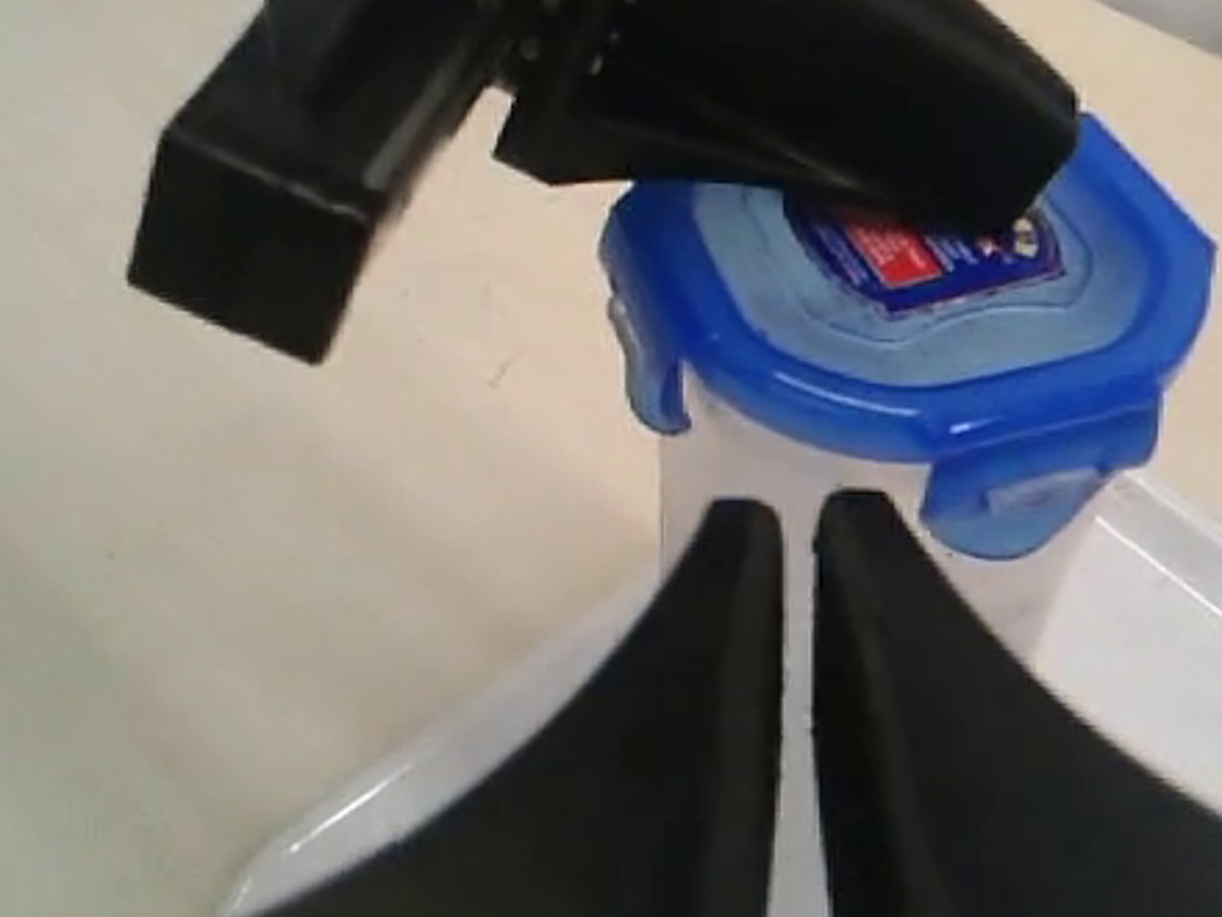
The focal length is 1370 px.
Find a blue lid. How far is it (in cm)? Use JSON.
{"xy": [1009, 365], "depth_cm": 20.1}
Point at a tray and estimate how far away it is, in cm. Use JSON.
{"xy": [1181, 643], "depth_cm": 37.2}
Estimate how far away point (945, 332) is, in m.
0.204
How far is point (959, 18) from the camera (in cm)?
18.6
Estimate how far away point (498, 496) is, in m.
0.383
